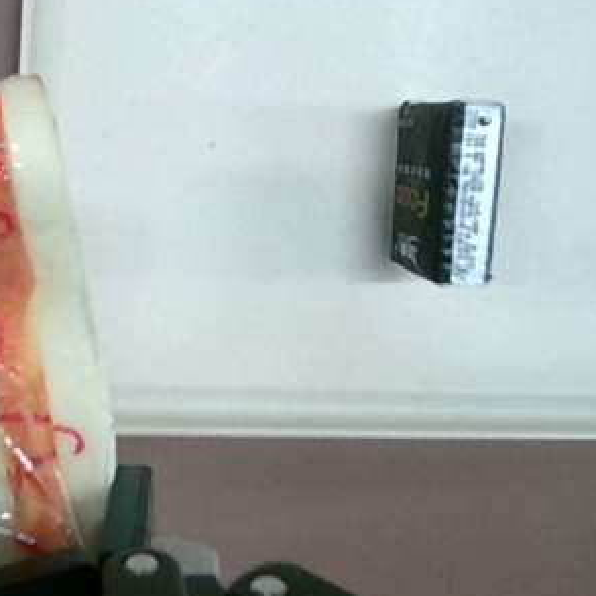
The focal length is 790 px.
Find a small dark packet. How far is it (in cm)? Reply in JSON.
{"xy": [448, 143], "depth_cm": 30.9}
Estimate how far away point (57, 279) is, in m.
0.15
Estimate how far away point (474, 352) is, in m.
0.38
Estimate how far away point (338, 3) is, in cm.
34.4
